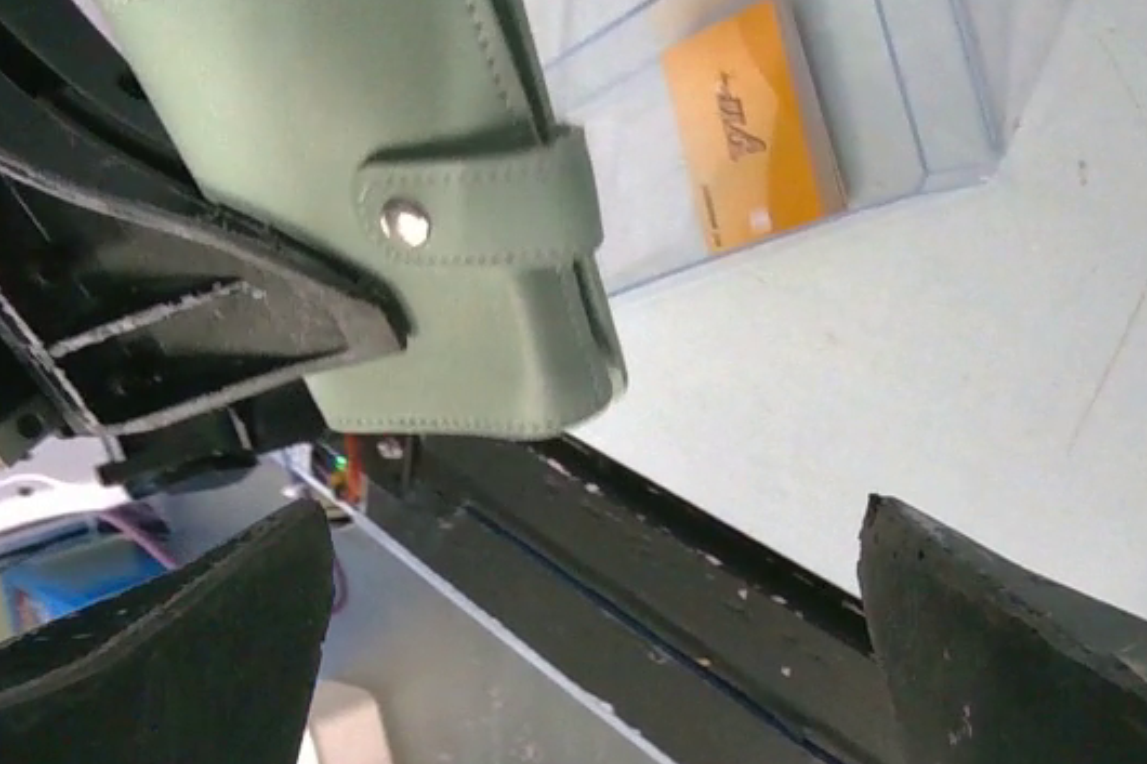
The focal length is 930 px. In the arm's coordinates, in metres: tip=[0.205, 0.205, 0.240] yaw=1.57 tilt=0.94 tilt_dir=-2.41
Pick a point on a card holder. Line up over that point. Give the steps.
Card holder: at (325, 44)
Going straight down, the gripper lands at: (1048, 338)
Offset right in the image ≈ -0.052 m
Offset up in the image ≈ 0.074 m
Image right, in the arm's axes = (cos(yaw), sin(yaw)) = (cos(1.57), sin(1.57)) = (0.001, 1.000)
Image up, in the arm's axes = (-sin(yaw), cos(yaw)) = (-1.000, 0.001)
Move = offset right × image right + offset up × image up = -0.052 × (0.001, 1.000) + 0.074 × (-1.000, 0.001) = (-0.074, -0.052) m
New position = tip + move = (0.205, 0.205) + (-0.074, -0.052) = (0.131, 0.153) m
Length of the move = √((-0.074)² + (-0.052)²) = 0.090 m
Lined up already (within 0.02 m)? 0.090 ≥ 0.02, so no
